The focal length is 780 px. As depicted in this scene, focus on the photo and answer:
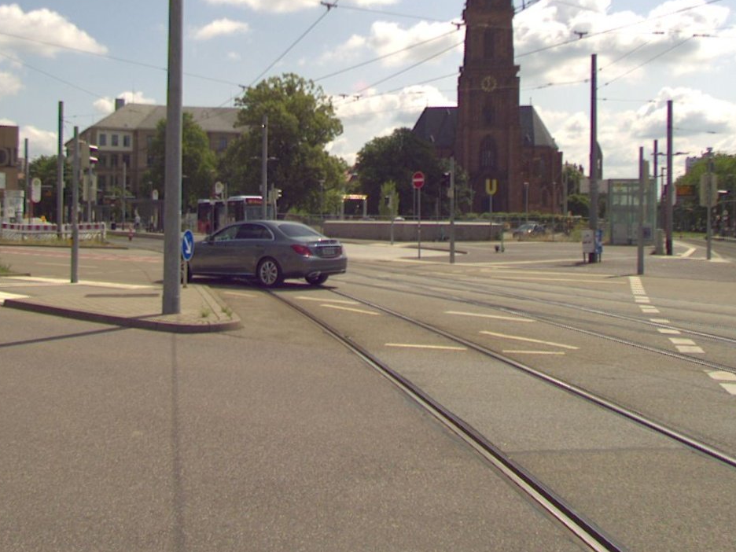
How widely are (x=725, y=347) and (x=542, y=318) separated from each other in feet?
10.7

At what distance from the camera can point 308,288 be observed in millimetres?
15994

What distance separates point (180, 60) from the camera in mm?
10542

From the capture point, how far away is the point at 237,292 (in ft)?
54.1

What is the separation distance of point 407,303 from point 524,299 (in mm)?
2416

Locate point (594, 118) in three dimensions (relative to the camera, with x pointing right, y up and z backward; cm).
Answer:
(853, 585, -3041)

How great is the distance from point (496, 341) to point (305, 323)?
282cm

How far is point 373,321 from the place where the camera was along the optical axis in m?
11.5

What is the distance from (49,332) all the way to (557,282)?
13819mm

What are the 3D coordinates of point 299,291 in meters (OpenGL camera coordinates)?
(-1.41, -0.29, -16.09)

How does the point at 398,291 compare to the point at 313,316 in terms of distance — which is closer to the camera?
the point at 313,316

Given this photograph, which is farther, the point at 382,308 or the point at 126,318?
the point at 382,308

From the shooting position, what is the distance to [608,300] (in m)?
15.6

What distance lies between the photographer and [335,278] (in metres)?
15.7

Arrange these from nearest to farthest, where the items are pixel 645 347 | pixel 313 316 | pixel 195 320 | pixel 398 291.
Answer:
pixel 645 347, pixel 195 320, pixel 313 316, pixel 398 291

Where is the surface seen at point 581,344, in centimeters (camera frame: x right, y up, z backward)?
(248, -77, -961)

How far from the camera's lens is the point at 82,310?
37.0 feet

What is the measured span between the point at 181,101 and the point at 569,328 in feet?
20.4

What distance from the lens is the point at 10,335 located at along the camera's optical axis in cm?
969

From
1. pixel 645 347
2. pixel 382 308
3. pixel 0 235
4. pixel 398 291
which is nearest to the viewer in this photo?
pixel 645 347

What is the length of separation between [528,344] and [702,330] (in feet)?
10.0

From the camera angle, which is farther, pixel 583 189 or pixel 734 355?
pixel 583 189

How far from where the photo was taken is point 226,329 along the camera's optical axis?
988 centimetres
